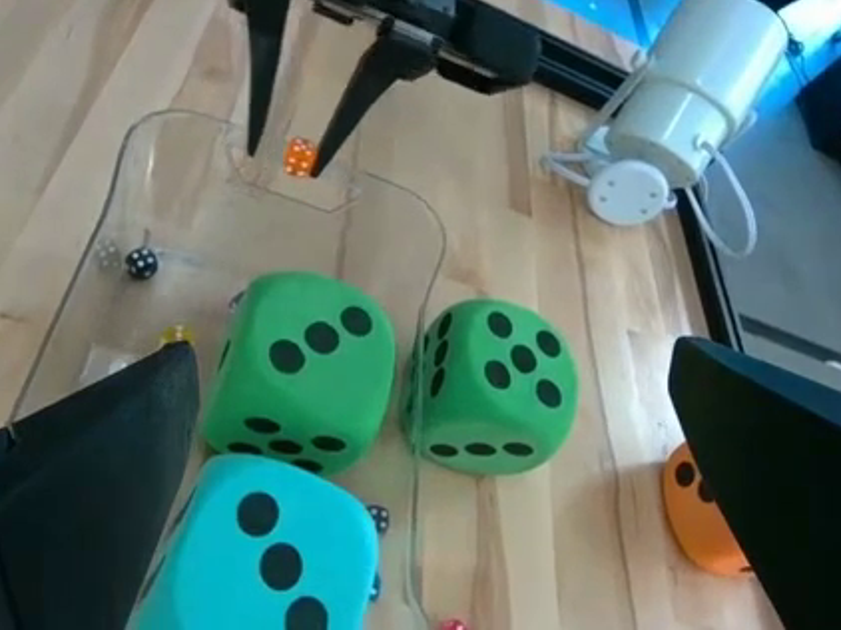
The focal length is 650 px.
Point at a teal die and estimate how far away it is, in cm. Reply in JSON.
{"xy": [268, 567], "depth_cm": 24.6}
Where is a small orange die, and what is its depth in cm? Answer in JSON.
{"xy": [299, 154], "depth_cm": 30.7}
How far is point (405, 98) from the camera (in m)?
0.583
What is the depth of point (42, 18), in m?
0.456
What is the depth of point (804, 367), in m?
2.212
